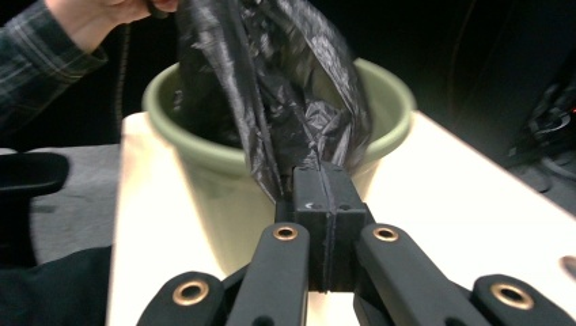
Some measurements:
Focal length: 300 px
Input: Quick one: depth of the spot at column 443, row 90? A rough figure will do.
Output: 1.60 meters
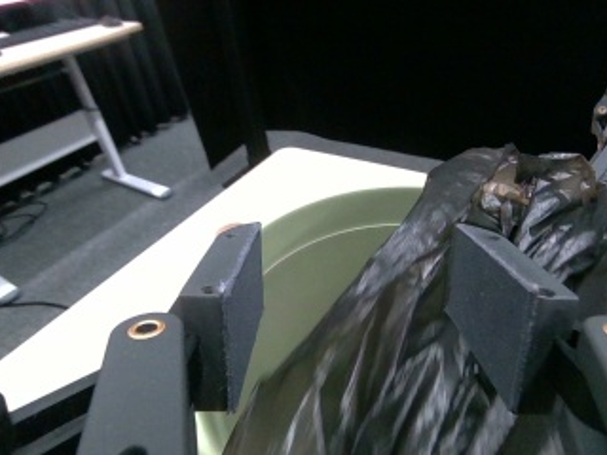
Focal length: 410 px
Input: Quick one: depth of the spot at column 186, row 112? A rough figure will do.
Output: 2.79 meters
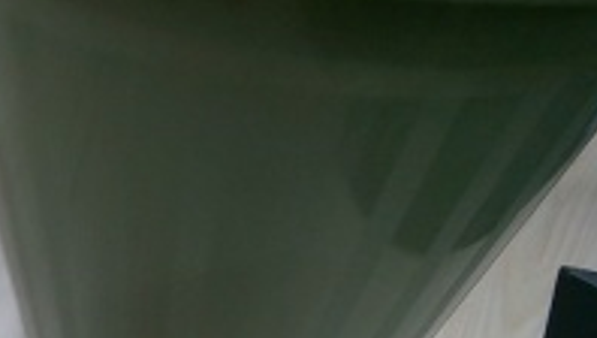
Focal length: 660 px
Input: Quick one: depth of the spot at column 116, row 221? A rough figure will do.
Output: 0.14 meters
